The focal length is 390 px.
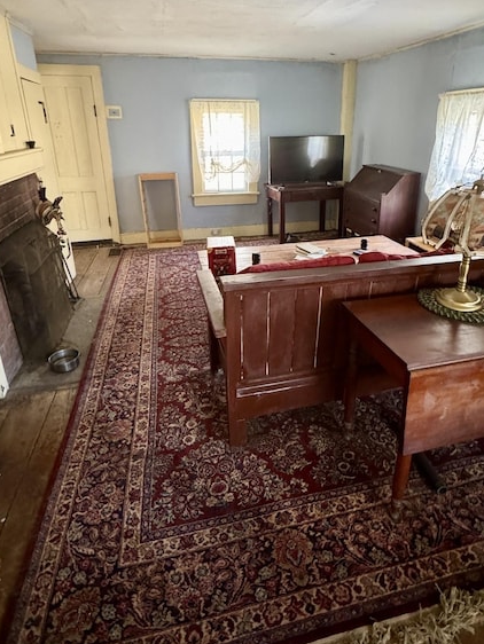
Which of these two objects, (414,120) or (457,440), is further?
(414,120)

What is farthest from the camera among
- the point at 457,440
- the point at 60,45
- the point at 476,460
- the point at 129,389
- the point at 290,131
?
the point at 290,131

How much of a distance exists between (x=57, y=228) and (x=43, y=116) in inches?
42.3

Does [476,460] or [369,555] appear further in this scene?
[476,460]

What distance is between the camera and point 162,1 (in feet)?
7.82

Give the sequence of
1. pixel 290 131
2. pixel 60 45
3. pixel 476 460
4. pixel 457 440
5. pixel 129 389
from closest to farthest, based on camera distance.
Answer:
pixel 457 440
pixel 476 460
pixel 129 389
pixel 60 45
pixel 290 131

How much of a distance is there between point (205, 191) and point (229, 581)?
14.7ft

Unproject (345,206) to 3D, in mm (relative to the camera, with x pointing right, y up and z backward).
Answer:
(1355, 1529, -4775)

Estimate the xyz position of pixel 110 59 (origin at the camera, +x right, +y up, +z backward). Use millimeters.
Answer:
(-1535, 3104, -4192)

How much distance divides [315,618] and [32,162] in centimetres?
326

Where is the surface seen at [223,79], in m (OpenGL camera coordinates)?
(-0.24, 3.09, -4.50)

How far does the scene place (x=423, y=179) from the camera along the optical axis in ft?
12.9

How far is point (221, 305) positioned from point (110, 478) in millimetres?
974

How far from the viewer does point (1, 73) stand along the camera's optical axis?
2533 millimetres

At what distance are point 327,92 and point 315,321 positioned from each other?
4340 millimetres

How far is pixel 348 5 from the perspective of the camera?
2409mm

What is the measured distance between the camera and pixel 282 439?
209 centimetres

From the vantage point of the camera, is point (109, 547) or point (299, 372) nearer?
point (109, 547)

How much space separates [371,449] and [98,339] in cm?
205

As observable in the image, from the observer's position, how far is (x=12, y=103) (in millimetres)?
2692

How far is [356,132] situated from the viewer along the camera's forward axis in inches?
196

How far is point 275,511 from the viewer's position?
68.2 inches

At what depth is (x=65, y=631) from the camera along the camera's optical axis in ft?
4.65
